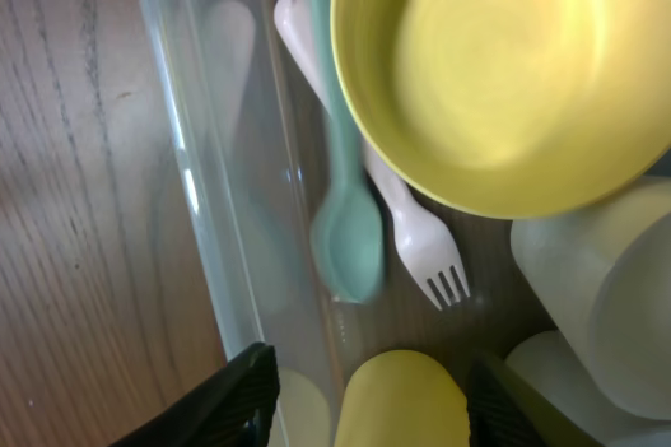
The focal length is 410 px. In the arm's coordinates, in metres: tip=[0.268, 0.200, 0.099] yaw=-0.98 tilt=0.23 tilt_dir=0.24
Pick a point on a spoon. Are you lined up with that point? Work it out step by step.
Spoon: at (346, 228)
Spot straight below the gripper: (349, 248)
Gap right in the picture ≈ -0.001 m
Gap up in the picture ≈ 0.011 m
Picture right, in the arm's axes = (cos(yaw), sin(yaw)) = (cos(-0.98), sin(-0.98)) = (0.557, -0.830)
Picture up, in the arm's axes = (-sin(yaw), cos(yaw)) = (0.830, 0.557)
Move = gap right * picture right + gap up * picture up = -0.001 * (0.557, -0.830) + 0.011 * (0.830, 0.557) = (0.009, 0.007) m
Target = tip + move = (0.268, 0.200) + (0.009, 0.007) = (0.277, 0.207) m
Distance to move = sqrt(0.009^2 + 0.007^2) = 0.011 m
Lined up (within 0.02 m)? 0.011 < 0.02, so yes
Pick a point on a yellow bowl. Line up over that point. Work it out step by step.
Yellow bowl: at (525, 99)
Spot straight below the gripper: (349, 248)
Gap right in the picture ≈ 0.077 m
Gap up in the picture ≈ 0.070 m
Picture right, in the arm's axes = (cos(yaw), sin(yaw)) = (cos(-0.98), sin(-0.98)) = (0.557, -0.830)
Picture up, in the arm's axes = (-sin(yaw), cos(yaw)) = (0.830, 0.557)
Move = gap right * picture right + gap up * picture up = 0.077 * (0.557, -0.830) + 0.070 * (0.830, 0.557) = (0.101, -0.025) m
Target = tip + move = (0.268, 0.200) + (0.101, -0.025) = (0.369, 0.175) m
Distance to move = sqrt(0.101^2 + (-0.025)^2) = 0.104 m
Lined up already (within 0.02 m)? 0.104 >= 0.02, so no
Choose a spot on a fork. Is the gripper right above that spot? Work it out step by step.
Fork: at (425, 243)
Spot straight below the gripper: (349, 248)
Gap right in the picture ≈ 0.036 m
Gap up in the picture ≈ 0.004 m
Picture right, in the arm's axes = (cos(yaw), sin(yaw)) = (cos(-0.98), sin(-0.98)) = (0.557, -0.830)
Picture up, in the arm's axes = (-sin(yaw), cos(yaw)) = (0.830, 0.557)
Move = gap right * picture right + gap up * picture up = 0.036 * (0.557, -0.830) + 0.004 * (0.830, 0.557) = (0.023, -0.028) m
Target = tip + move = (0.268, 0.200) + (0.023, -0.028) = (0.291, 0.172) m
Distance to move = sqrt(0.023^2 + (-0.028)^2) = 0.036 m
Lined up (within 0.02 m)? 0.036 >= 0.02, so no
